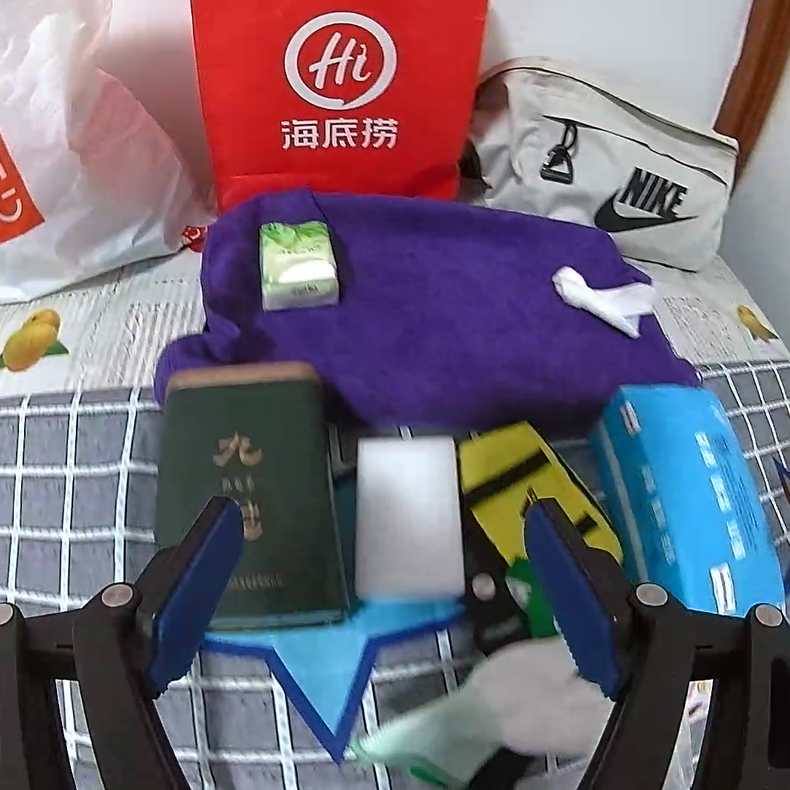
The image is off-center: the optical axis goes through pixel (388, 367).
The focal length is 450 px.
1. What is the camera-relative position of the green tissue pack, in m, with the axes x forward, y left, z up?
(0.300, 0.058, 0.076)
